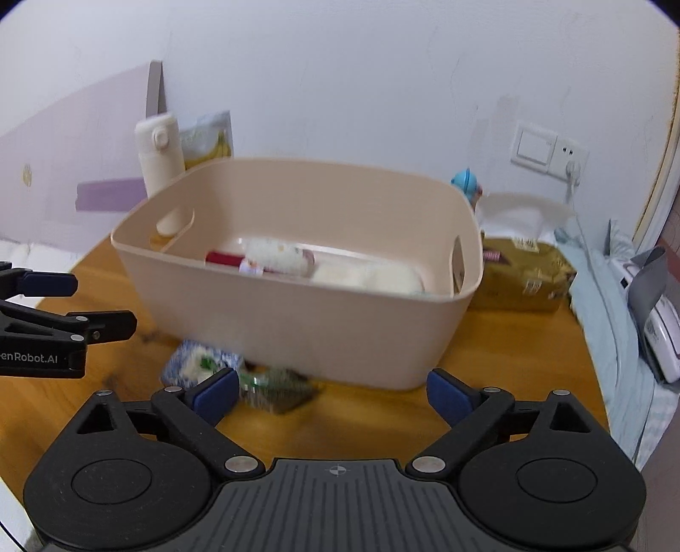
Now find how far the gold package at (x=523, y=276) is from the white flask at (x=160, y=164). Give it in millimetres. About 454 millimetres.
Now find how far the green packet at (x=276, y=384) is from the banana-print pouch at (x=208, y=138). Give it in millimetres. About 414 millimetres.
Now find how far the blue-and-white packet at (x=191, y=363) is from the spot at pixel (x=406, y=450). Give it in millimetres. About 181 millimetres.
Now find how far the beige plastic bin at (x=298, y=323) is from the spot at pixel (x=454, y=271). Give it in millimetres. About 157 millimetres.
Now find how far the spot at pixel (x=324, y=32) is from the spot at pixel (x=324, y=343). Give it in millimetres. About 563 millimetres.
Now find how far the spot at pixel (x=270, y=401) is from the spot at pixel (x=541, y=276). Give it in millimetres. About 290 millimetres.
